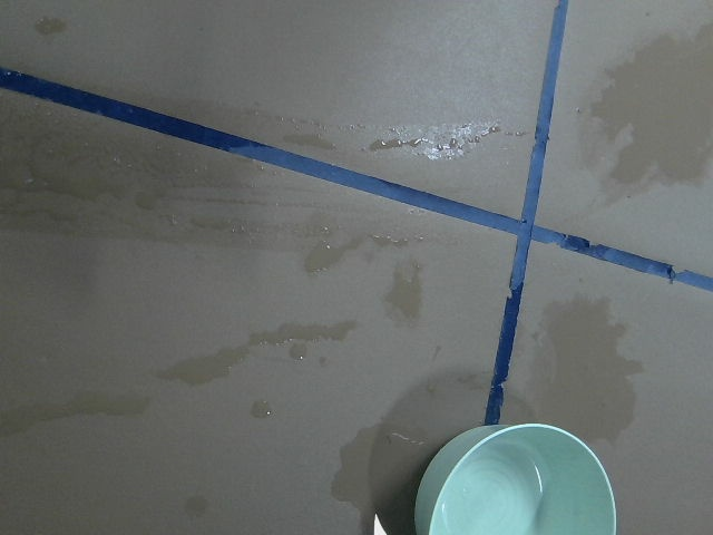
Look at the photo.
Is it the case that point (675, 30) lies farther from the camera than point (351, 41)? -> Yes
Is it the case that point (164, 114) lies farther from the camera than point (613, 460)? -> No
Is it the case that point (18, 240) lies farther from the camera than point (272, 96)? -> No
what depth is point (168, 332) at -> About 27.5 cm
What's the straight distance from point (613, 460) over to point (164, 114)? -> About 35.8 cm
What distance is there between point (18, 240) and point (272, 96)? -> About 15.1 cm
